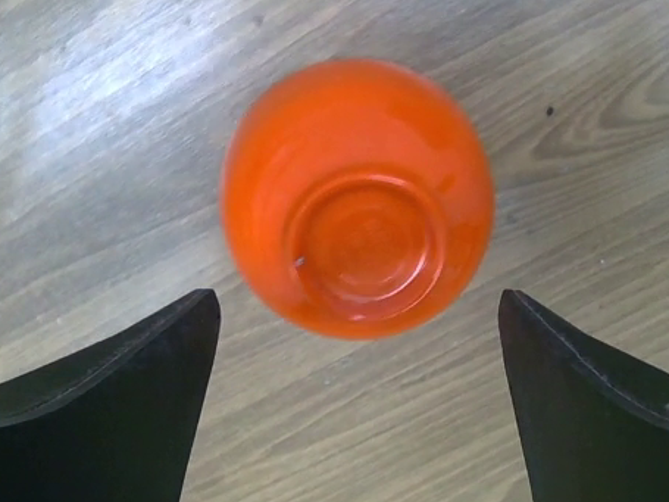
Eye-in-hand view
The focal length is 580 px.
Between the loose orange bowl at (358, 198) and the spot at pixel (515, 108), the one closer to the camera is the loose orange bowl at (358, 198).
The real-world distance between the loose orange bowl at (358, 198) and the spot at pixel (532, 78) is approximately 99mm.
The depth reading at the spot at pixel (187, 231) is 241mm.
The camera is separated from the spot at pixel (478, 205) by 194mm.
